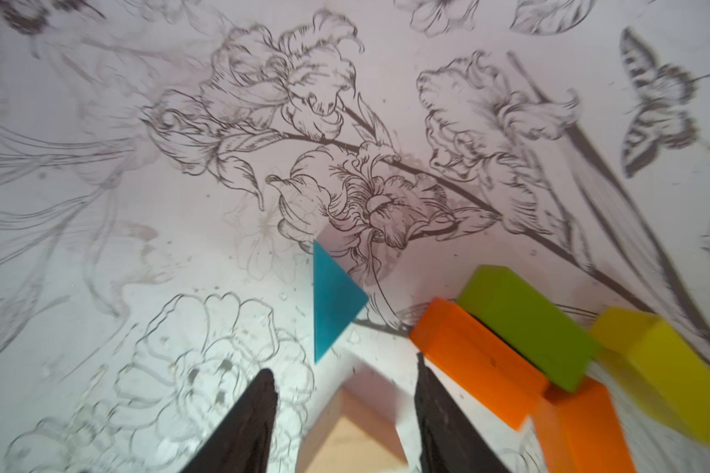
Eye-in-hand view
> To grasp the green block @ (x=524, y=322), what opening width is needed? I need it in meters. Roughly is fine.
0.03 meters
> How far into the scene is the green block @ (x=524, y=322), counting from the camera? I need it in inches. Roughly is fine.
6 inches
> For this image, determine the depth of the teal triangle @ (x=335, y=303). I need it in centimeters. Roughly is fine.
14 centimeters
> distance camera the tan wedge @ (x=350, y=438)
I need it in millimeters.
138 millimeters
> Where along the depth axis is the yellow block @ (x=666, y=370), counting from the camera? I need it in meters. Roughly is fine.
0.15 meters
